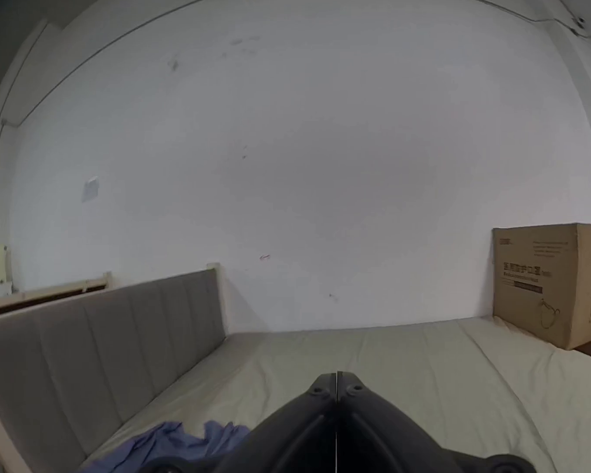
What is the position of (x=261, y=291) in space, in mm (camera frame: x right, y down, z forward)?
(-182, 278, 1255)

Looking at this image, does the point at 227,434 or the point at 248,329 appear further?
the point at 248,329

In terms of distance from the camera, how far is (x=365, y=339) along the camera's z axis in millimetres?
983

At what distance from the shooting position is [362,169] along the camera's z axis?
120.5 centimetres

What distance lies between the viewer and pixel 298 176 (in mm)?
1251

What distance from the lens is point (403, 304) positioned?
1144 mm

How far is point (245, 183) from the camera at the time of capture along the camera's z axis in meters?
1.29

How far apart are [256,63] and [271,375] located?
5.466 feet

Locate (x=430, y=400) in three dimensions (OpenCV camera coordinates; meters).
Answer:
(0.341, 0.420, 0.472)

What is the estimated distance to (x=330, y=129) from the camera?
1237mm

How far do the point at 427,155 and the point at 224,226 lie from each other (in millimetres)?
1140

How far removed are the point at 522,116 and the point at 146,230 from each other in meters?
2.51

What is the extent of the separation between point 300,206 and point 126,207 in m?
1.16

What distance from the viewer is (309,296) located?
3.995ft

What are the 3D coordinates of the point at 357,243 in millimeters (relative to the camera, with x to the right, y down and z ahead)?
(305, 30, 1194)

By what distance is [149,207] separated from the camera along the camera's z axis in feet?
4.56

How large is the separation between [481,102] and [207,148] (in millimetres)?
1668

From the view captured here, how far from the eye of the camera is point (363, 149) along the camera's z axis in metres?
1.21

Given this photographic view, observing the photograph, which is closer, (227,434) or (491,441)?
(491,441)

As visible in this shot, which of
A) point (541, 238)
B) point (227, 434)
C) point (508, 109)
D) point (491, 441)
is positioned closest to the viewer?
point (491, 441)

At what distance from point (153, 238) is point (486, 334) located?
1.84m

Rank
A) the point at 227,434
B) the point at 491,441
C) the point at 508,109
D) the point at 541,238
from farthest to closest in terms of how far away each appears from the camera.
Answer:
the point at 508,109 → the point at 541,238 → the point at 227,434 → the point at 491,441

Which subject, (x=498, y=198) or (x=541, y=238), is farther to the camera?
(x=498, y=198)
